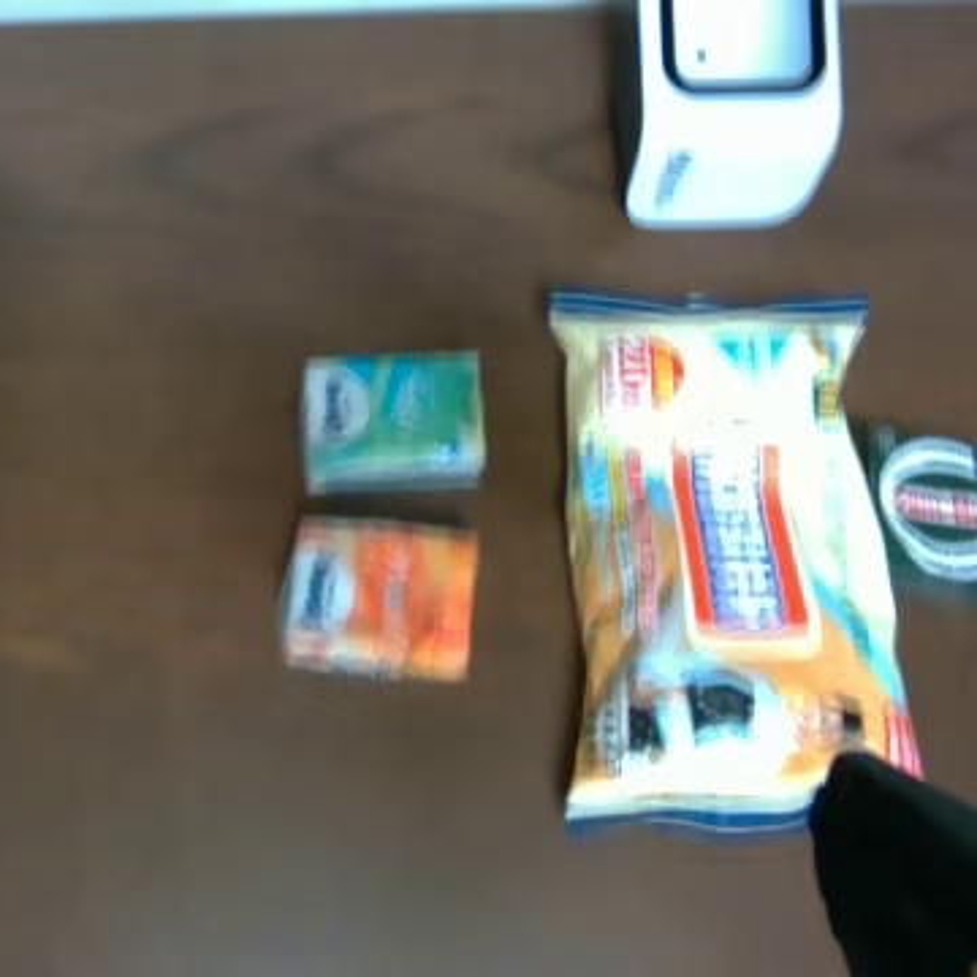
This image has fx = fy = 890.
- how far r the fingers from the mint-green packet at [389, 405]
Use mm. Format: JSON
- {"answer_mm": 277}
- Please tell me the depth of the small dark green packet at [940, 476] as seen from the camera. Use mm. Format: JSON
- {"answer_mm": 360}
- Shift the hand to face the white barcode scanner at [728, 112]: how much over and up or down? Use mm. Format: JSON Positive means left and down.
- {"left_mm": -150, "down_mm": -52}
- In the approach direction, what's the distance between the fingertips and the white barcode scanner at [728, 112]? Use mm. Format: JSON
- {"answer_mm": 337}
